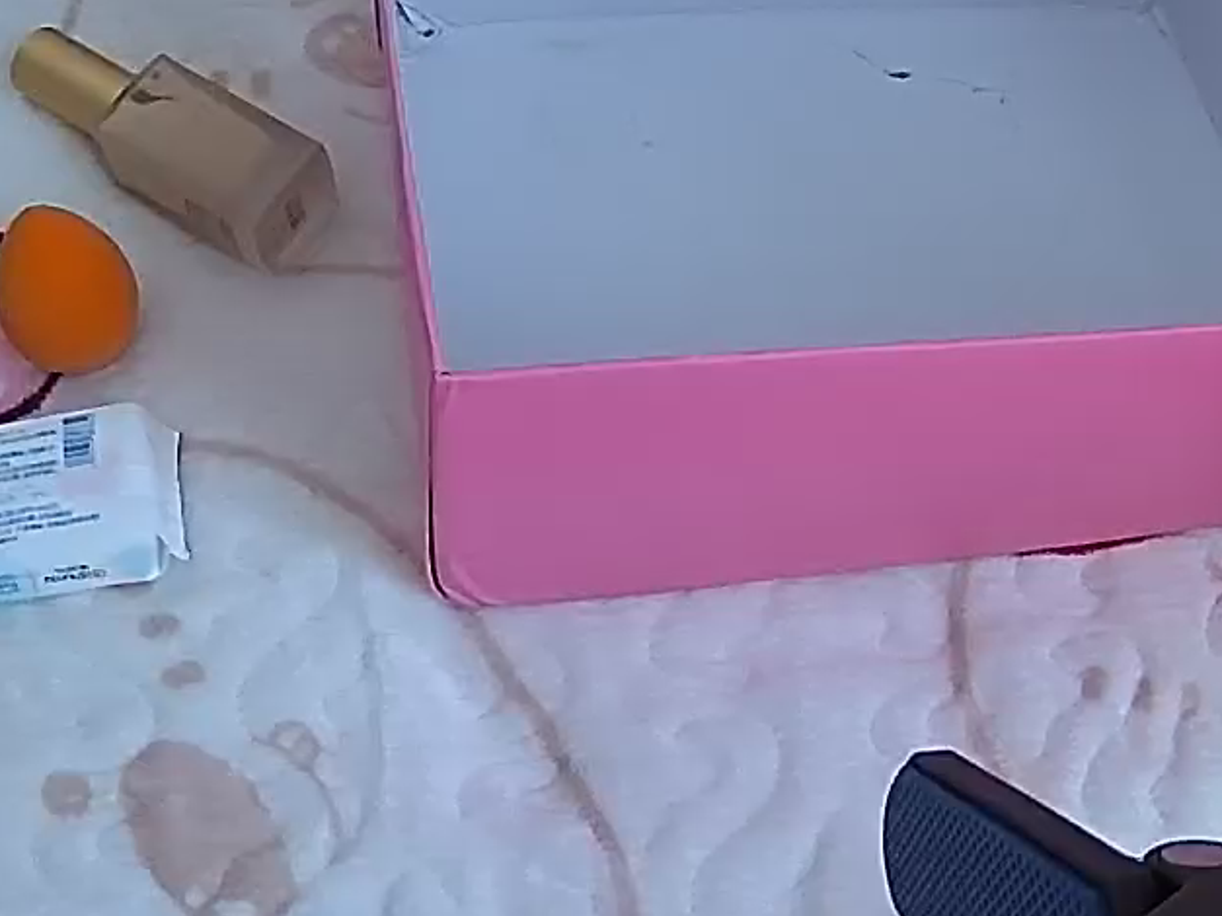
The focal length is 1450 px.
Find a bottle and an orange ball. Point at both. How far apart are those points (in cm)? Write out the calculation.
Bottle: pixel (188, 143), depth ≈ 41.6 cm
Orange ball: pixel (67, 293), depth ≈ 37.9 cm
Gap in the image plane ≈ 5.5 cm
Depth gap = 41.6 - 37.9 = 3.7 cm
Straight-line distance = √(gap in the image plane² + depth gap²) = √(5.5² + 3.7²) = 6.6 cm
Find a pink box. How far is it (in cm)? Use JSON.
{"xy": [901, 151], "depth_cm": 43.4}
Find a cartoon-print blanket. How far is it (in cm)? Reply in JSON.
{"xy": [328, 864], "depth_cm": 32.7}
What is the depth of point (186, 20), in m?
0.47
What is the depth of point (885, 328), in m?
0.40
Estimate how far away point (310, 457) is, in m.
0.39
